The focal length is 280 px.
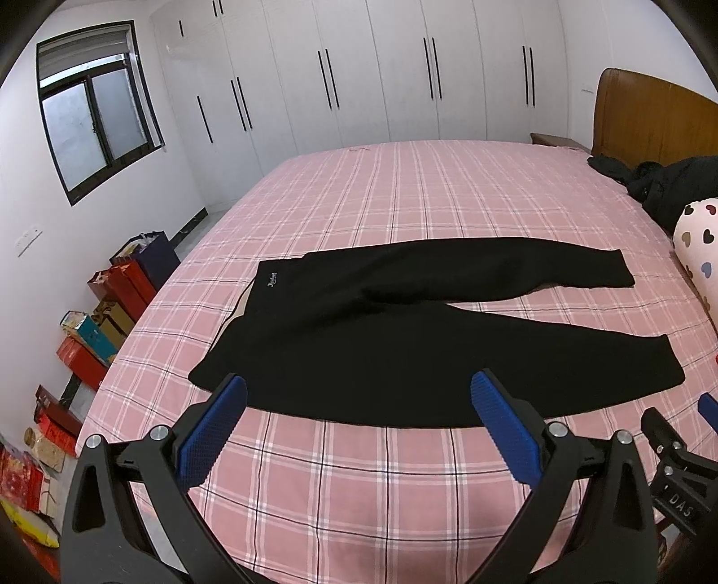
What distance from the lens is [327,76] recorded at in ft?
5.464

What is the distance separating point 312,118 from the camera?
1.927 m

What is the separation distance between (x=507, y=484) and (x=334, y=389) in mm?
287

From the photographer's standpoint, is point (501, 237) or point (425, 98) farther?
point (425, 98)

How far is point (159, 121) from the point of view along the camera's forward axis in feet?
5.712

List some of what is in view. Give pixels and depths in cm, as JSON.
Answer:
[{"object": "pink checked bed", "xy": [404, 193], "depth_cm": 87.8}, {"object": "black pants", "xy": [404, 333], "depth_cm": 45.0}]

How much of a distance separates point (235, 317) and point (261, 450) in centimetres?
30.1

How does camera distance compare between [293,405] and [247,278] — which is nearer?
[293,405]

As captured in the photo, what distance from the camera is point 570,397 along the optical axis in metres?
0.305

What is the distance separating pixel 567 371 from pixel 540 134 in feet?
7.472

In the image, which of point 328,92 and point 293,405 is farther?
point 328,92

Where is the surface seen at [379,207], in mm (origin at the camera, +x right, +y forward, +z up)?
(67, 826, 265)

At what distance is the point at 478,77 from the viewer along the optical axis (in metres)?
1.491

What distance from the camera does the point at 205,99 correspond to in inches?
70.33

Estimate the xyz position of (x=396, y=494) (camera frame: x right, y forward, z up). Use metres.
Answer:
(0.049, 0.278, -0.249)

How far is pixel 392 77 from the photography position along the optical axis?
1.624 meters

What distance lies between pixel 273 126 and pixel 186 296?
6.529 feet

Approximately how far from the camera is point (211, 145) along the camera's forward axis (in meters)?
2.125
